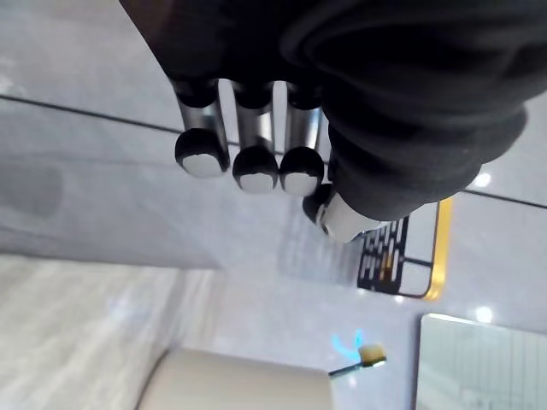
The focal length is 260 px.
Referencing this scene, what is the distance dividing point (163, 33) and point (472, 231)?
1.539 feet

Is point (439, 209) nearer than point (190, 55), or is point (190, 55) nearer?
point (190, 55)

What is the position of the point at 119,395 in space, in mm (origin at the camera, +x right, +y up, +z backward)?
(-71, -80, -113)

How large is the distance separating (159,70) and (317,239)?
14.33 inches

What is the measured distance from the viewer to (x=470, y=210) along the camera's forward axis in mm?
404

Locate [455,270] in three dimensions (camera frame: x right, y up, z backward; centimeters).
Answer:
(25.9, -8.4, -38.0)

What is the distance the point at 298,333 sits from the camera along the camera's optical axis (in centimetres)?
34.4

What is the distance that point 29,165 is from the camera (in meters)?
0.358

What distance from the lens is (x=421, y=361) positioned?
0.340 metres

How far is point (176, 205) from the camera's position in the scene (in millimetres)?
365

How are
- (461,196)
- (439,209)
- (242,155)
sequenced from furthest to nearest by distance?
(461,196) → (439,209) → (242,155)

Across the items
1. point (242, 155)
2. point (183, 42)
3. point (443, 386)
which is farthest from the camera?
point (443, 386)

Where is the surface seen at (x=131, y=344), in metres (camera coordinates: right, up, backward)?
(-0.067, -0.059, -0.116)

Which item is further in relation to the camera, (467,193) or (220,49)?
(467,193)

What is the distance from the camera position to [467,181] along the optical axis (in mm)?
67

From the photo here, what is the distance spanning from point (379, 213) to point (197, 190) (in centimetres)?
32.8

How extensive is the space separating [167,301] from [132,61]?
16.68 inches

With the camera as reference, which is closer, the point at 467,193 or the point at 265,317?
the point at 265,317

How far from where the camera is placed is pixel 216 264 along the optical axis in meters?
0.353

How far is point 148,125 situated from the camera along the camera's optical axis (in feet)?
1.274

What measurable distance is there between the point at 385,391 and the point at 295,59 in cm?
40.8

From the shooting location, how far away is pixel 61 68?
1.294 feet

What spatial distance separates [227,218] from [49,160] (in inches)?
10.43
